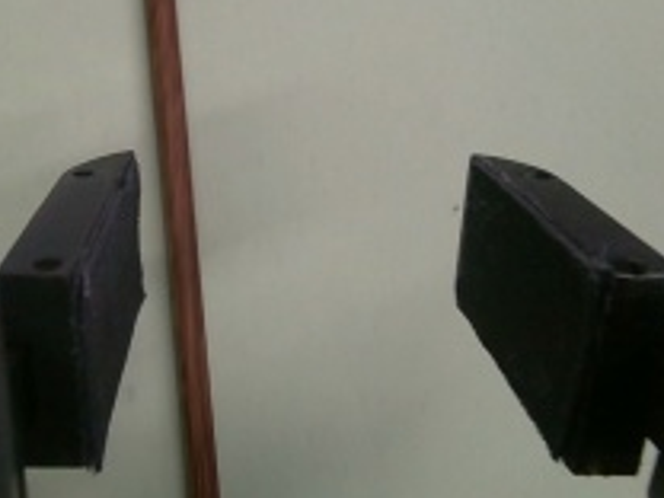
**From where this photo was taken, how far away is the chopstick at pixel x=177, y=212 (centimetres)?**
About 13.8 cm.

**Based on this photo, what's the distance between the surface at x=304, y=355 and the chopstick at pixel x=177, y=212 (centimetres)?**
About 4.0 cm.

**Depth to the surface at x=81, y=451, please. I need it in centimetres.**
About 7.3 cm.

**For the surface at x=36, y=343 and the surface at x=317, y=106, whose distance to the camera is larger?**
The surface at x=317, y=106.

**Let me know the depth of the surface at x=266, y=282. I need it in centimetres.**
About 14.6 cm.

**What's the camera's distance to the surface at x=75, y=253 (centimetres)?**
About 7.2 cm.

